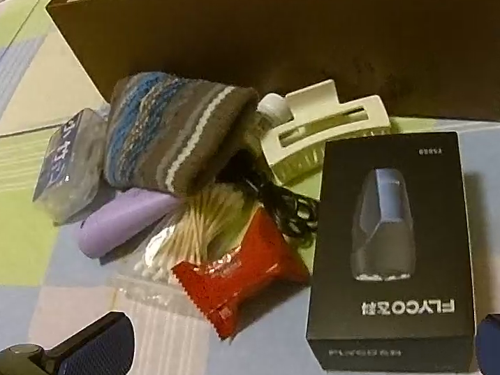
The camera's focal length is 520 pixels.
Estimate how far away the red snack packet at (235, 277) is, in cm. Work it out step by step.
Physical size ~ 6.3 cm
Edge pixels: (196, 305), (286, 242)
Size in the image = sqrt((286 - 196)**2 + (305 - 242)**2) = 110 px
Distance = focal length * physical size / size in the image = 520 * 6.3 / 110 = 29.8 cm
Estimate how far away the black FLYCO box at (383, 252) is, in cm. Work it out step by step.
Physical size ~ 7.7 cm
Edge pixels: (315, 252), (468, 252)
Size in the image = 468 - 315 = 153 px
Distance = focal length * physical size / size in the image = 520 * 7.7 / 153 = 26.2 cm
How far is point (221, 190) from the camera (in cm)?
34.1
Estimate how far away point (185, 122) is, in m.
0.334
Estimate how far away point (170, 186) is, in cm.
31.2
